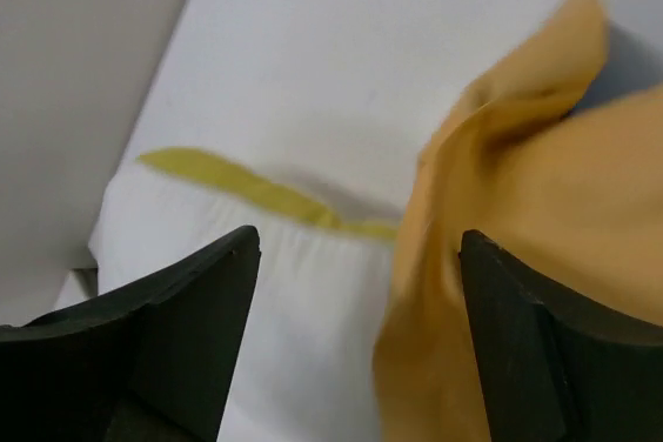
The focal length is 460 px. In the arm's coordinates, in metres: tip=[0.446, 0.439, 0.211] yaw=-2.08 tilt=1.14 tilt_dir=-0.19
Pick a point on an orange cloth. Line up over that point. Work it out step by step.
Orange cloth: at (615, 200)
Spot straight below the gripper: (526, 250)
Offset right in the image ≈ 0.061 m
Offset up in the image ≈ 0.022 m
Image right, in the arm's axes = (cos(yaw), sin(yaw)) = (cos(-2.08), sin(-2.08)) = (-0.487, -0.873)
Image up, in the arm's axes = (-sin(yaw), cos(yaw)) = (0.873, -0.487)
Move = offset right × image right + offset up × image up = 0.061 × (-0.487, -0.873) + 0.022 × (0.873, -0.487) = (-0.011, -0.064) m
Target = tip + move = (0.446, 0.439) + (-0.011, -0.064) = (0.435, 0.375) m
Length of the move = √((-0.011)² + (-0.064)²) = 0.065 m
Lined up before the move (within 0.02 m)? 0.065 ≥ 0.02, so no
